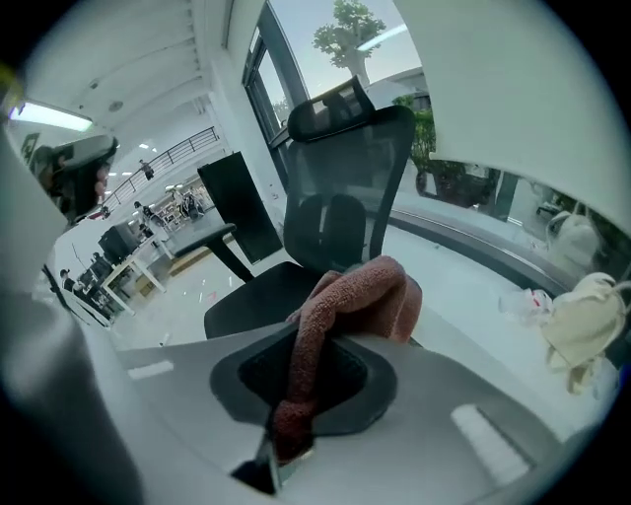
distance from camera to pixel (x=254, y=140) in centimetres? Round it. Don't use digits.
One hundred forty-seven centimetres

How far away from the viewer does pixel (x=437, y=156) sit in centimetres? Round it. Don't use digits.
Thirty-one centimetres

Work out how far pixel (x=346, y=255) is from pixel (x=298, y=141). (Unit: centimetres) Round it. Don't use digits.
Fifty-one centimetres

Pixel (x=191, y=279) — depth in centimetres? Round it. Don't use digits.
One hundred seventy-five centimetres

